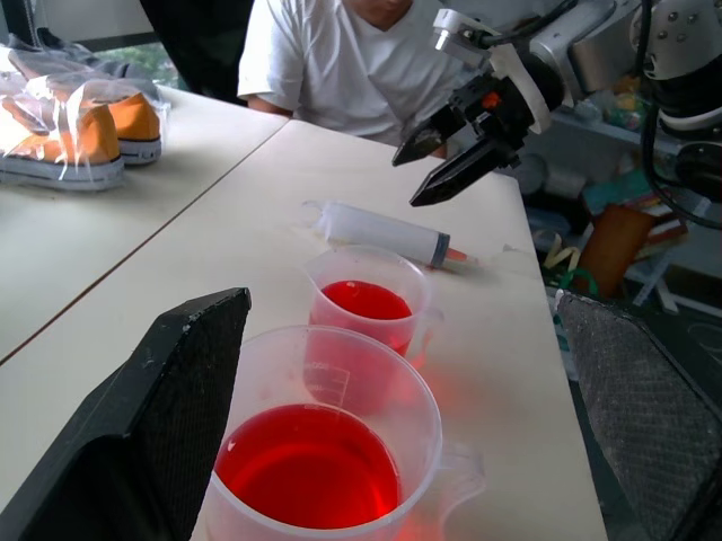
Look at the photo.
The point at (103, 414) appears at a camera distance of 0.058 meters.
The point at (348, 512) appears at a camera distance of 0.215 meters.
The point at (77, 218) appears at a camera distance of 0.403 meters.
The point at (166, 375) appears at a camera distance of 0.063 meters.
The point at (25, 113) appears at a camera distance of 0.431 meters.
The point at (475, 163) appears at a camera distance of 0.327 meters.
